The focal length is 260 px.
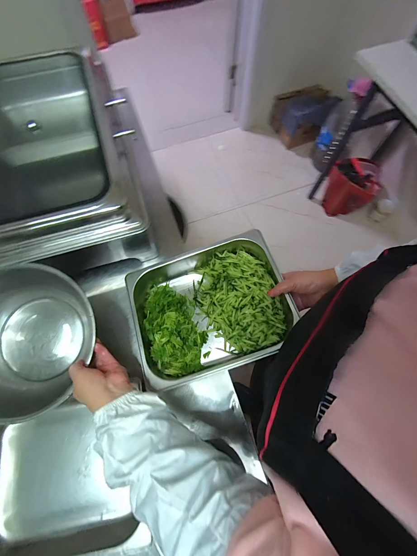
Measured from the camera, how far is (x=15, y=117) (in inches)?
28.15

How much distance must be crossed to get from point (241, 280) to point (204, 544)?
40.8cm

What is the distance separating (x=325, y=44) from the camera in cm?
124.3

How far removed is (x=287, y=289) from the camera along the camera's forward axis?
1.668ft

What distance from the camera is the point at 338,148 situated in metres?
1.548

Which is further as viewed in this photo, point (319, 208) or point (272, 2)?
point (319, 208)

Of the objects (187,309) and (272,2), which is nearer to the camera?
(187,309)

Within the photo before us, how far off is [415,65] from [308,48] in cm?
54.0

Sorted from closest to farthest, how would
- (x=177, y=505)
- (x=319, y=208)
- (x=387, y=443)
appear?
(x=387, y=443)
(x=177, y=505)
(x=319, y=208)

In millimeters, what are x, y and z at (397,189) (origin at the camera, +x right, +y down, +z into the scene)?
(1060, -495, 1475)

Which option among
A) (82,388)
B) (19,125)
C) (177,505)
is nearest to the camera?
(177,505)

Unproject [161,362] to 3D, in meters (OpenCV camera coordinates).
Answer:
(-0.095, 0.172, 0.536)

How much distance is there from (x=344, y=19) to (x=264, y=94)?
0.621 m

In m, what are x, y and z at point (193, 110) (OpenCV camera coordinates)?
(-0.101, -1.150, 1.803)

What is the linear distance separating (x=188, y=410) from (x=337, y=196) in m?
1.449

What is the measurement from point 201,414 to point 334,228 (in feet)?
4.541

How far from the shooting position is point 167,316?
57.0 cm

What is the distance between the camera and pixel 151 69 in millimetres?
1779

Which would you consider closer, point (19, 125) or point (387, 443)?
point (387, 443)

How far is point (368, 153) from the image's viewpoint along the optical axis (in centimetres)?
151.9

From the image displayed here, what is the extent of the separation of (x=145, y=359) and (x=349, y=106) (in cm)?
170.4

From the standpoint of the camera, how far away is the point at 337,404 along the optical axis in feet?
0.680

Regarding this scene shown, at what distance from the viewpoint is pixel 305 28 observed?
1.180 metres
